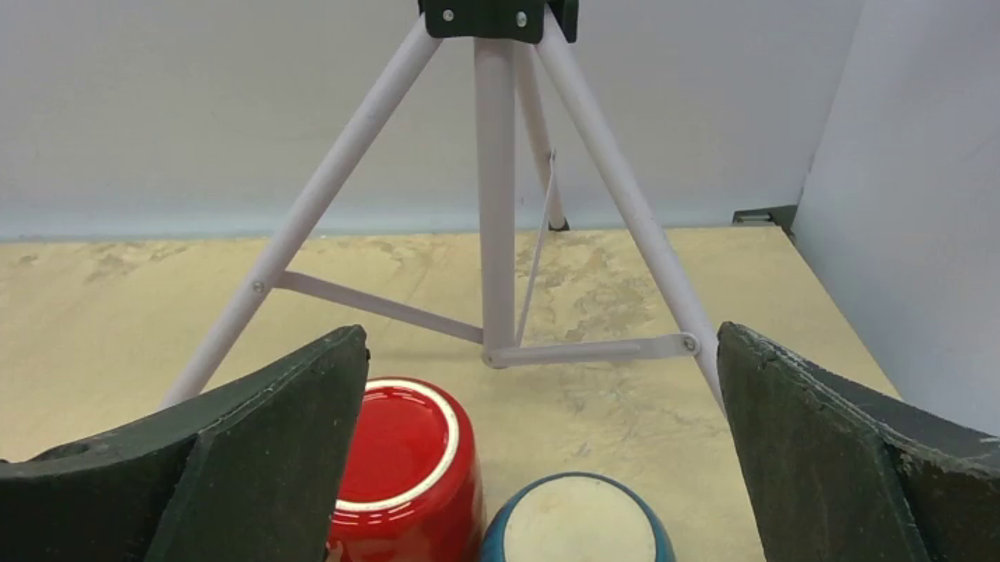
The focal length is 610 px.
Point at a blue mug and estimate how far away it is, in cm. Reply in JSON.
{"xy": [576, 536], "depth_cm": 24.9}
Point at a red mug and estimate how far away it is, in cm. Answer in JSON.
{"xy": [409, 480], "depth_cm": 24.5}
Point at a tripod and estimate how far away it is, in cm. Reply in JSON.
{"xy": [495, 172], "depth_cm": 30.2}
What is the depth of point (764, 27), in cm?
47.9
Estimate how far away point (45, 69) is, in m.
0.46
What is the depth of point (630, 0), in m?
0.46
